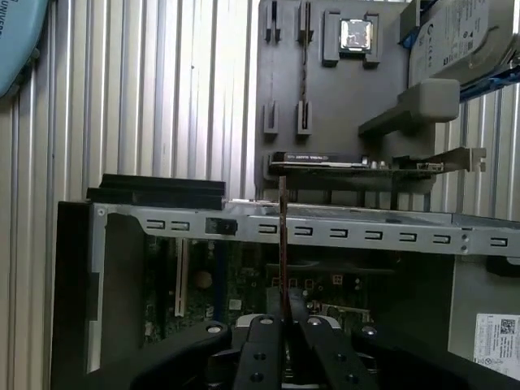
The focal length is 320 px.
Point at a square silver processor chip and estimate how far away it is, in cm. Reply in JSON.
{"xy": [356, 30], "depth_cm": 34.5}
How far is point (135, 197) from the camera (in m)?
0.214
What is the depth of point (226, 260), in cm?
35.6
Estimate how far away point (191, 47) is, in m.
0.360
